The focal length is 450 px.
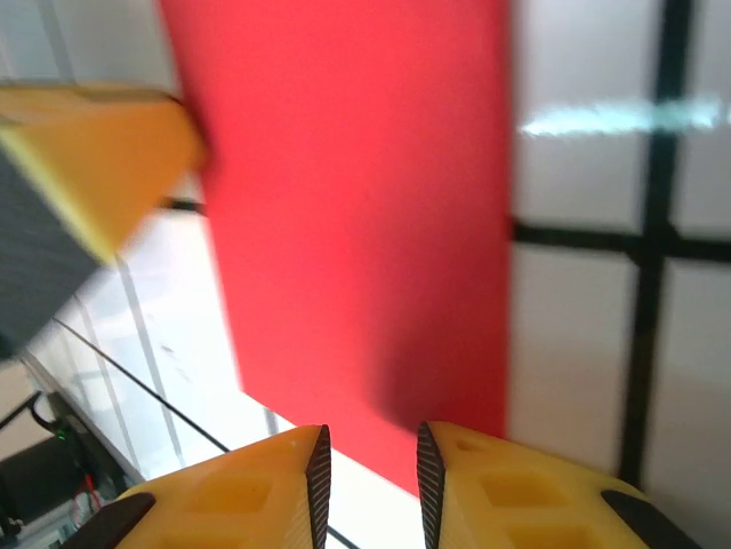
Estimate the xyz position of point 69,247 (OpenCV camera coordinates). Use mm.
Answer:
(-65, -7, 99)

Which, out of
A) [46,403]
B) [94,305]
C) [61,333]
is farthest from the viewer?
[46,403]

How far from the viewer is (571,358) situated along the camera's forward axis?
0.067m

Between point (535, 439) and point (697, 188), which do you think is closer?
point (697, 188)

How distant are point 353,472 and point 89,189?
93 mm

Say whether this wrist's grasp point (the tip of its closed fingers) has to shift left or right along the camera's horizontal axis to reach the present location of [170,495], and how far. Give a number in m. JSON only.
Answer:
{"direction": "left", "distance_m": 0.030}

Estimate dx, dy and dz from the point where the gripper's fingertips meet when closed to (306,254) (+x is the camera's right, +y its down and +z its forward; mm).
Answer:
(-15, -40, 11)

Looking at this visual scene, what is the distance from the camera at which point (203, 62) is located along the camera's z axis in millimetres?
107

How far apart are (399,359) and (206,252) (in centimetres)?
7.6

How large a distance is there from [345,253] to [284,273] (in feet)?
0.079

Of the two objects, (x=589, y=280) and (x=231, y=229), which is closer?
(x=589, y=280)

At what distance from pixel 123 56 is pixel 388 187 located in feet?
0.350

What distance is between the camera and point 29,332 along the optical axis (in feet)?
0.349

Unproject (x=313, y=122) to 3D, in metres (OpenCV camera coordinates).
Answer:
(-0.010, -0.031, 0.089)

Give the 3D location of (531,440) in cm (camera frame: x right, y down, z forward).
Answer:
(2.9, 2.8, 7.7)

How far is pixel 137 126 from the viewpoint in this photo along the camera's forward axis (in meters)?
0.103

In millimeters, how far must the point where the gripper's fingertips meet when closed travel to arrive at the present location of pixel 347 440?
24

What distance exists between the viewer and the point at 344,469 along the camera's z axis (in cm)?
12.2

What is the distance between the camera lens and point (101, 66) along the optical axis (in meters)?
0.148

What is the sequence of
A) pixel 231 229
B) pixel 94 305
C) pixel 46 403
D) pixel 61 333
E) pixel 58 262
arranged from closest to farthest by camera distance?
pixel 58 262 → pixel 231 229 → pixel 94 305 → pixel 61 333 → pixel 46 403

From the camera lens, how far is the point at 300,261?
4.17 inches

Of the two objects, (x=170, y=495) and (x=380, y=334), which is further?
(x=380, y=334)

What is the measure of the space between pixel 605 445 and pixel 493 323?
0.024 meters

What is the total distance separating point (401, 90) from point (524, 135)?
0.022 metres

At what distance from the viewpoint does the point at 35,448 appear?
0.406 meters

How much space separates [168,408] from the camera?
0.218 meters

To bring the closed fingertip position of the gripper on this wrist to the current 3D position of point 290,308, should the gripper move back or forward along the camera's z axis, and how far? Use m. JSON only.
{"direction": "forward", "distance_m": 0.022}
